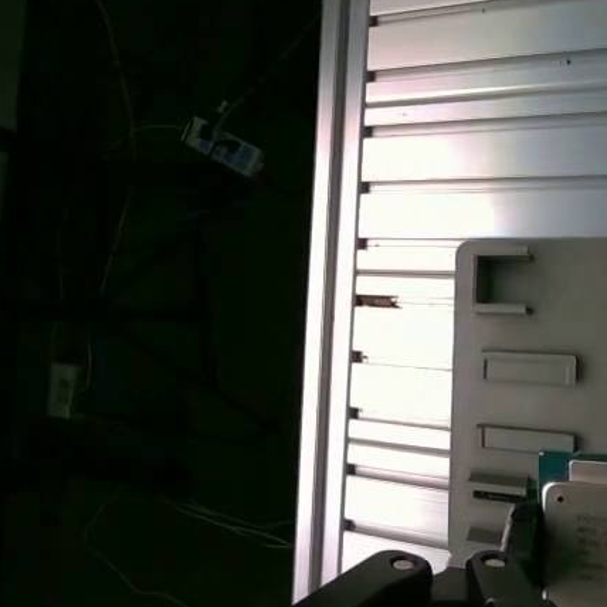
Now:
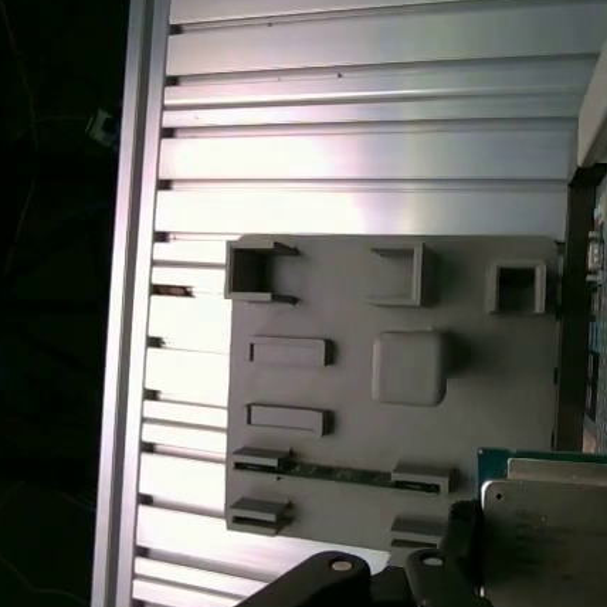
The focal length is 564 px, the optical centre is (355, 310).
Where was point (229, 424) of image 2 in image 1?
[452, 447]
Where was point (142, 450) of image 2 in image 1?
[346, 472]
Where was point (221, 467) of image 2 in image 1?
[440, 493]
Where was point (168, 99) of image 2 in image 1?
[369, 97]
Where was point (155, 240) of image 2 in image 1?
[357, 247]
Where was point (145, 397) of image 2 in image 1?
[349, 416]
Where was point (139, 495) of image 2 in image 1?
[344, 521]
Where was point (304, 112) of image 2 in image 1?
[529, 105]
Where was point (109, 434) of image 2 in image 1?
[310, 455]
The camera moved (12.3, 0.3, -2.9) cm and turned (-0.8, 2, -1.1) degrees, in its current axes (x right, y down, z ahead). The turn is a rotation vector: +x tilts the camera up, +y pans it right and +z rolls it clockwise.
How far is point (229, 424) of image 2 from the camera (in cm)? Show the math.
Same point in image 1: (452, 447)
Lens distortion: small
Without the rotation = (452, 447) rotated by (0.8, -2, 1.1) degrees = (429, 440)
Parallax in x = 429 - 229 = 200 px
Pixels from centre = 429 - 355 = 74 px
Depth = (focal length * move right - pixels from centre * move ahead) / parallax = (564 * 12.3 - 74 * (-2.9)) / 200 = (6937.2 - (-214.6)) / 200 = 7151.8 / 200 = 35.8 cm
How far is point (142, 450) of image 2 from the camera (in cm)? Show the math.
Same point in image 1: (346, 472)
Lens distortion: small
Without the rotation = (346, 472) rotated by (0.8, -2, 1.1) degrees = (323, 463)
Parallax in x = 323 - 142 = 181 px
Pixels from centre = 323 - 355 = -32 px
Depth = (focal length * move right - pixels from centre * move ahead) / parallax = (564 * 12.3 - (-32) * (-2.9)) / 181 = (6937.2 - 92.8) / 181 = 6844.4 / 181 = 37.8 cm
